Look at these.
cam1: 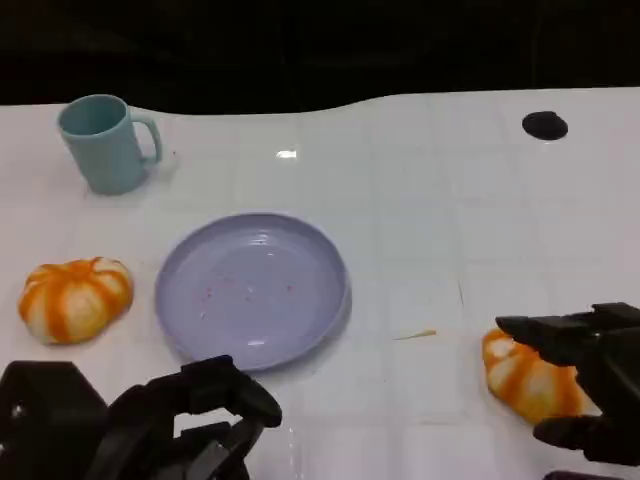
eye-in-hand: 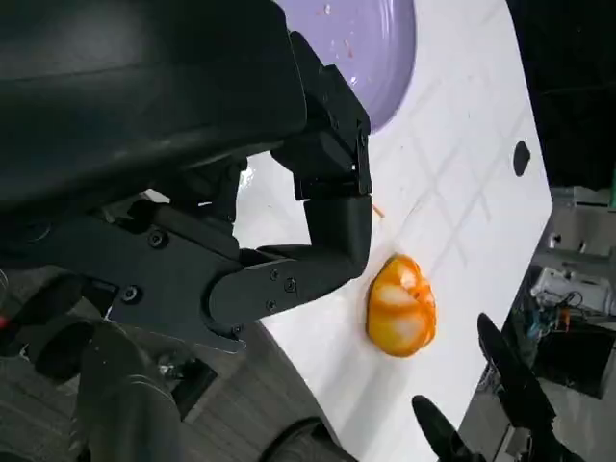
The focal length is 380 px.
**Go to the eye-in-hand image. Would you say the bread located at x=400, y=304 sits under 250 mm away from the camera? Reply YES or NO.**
NO

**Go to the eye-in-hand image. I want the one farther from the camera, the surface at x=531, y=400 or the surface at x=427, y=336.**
The surface at x=427, y=336

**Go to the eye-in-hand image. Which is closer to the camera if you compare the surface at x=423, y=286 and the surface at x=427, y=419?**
The surface at x=427, y=419

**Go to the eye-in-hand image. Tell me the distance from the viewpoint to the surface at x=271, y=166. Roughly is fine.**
298 mm

